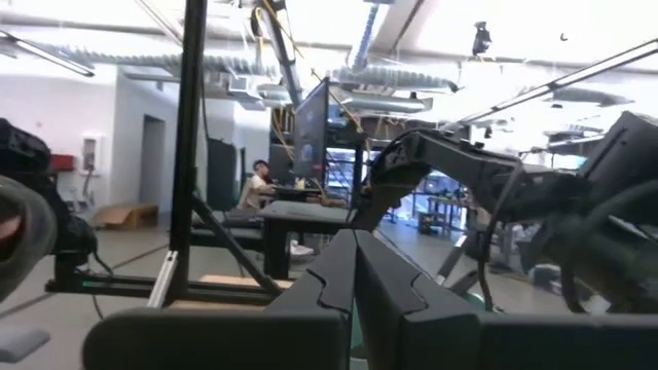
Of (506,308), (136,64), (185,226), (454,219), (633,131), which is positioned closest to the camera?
(633,131)

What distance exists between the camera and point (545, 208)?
0.956 feet

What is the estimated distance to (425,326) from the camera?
0.176 feet

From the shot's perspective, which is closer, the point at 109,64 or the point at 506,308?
the point at 506,308

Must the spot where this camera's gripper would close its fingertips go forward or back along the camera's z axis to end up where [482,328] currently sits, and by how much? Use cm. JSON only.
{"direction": "back", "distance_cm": 7.2}

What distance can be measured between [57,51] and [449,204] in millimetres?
5675

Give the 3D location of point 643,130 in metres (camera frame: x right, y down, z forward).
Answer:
(0.222, -0.040, 0.232)

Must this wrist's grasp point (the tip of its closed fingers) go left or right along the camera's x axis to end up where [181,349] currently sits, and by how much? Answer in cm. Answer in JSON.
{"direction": "left", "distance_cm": 2.6}

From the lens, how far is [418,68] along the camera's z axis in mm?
4408

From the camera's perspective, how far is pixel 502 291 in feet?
11.074

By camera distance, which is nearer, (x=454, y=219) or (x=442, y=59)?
(x=442, y=59)

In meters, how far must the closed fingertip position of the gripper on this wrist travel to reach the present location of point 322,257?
0.029

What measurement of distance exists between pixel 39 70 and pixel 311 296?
5579 millimetres

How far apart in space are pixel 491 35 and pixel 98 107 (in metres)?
4.929

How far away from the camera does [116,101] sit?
4.345m

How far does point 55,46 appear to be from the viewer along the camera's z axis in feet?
12.985

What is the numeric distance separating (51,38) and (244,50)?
2267mm

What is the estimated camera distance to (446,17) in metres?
3.662

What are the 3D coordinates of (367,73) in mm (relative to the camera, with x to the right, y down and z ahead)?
(555, -1510, 4444)

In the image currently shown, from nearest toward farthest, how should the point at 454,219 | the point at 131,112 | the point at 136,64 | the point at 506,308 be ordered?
the point at 506,308 → the point at 136,64 → the point at 131,112 → the point at 454,219

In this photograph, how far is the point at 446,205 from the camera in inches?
210.57

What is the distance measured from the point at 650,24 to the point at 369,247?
4.966 metres

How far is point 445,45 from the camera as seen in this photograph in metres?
4.173

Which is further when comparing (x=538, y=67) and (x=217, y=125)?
(x=217, y=125)

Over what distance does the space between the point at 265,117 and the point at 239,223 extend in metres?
4.491

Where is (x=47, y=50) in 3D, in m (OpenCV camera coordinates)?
(-3.329, -1.627, 3.959)

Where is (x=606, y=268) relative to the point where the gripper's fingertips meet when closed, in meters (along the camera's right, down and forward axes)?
(0.201, 0.043, 0.140)
